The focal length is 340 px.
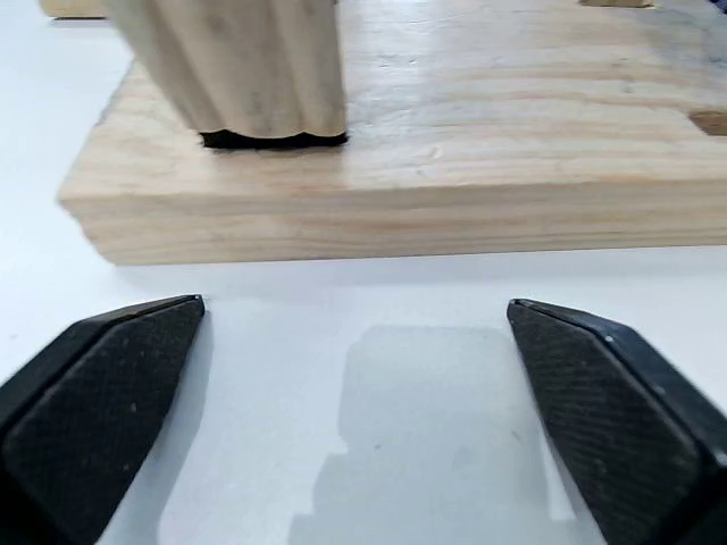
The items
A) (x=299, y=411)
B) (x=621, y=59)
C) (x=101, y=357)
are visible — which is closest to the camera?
(x=101, y=357)

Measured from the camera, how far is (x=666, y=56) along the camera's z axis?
0.120 metres

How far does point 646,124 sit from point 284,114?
0.338 ft

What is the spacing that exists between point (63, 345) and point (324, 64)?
0.245ft

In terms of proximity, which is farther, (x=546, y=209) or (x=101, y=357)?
(x=546, y=209)

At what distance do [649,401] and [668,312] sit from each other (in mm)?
50

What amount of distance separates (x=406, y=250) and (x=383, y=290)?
0.045 ft

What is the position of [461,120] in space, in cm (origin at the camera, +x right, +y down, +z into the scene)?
(2.9, -4.9, 9.9)

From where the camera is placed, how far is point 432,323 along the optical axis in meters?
0.100

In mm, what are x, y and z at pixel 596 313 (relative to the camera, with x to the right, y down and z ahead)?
(58, 6, 86)

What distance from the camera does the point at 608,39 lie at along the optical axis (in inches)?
4.88

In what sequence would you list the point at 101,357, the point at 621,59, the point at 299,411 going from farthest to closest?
the point at 621,59 > the point at 299,411 > the point at 101,357

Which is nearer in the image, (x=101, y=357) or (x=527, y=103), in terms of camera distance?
(x=101, y=357)

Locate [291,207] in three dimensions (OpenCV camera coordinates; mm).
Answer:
(-19, -22, 91)

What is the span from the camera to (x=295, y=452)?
84 mm

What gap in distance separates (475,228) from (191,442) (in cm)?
9.3

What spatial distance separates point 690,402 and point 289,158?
0.095m

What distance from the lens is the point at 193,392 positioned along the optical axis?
86 mm

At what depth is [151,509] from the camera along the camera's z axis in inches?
2.84

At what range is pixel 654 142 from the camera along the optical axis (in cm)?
9.6

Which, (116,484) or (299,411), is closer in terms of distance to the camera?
(116,484)

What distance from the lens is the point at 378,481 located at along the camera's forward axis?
0.080 m

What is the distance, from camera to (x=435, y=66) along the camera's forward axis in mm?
114
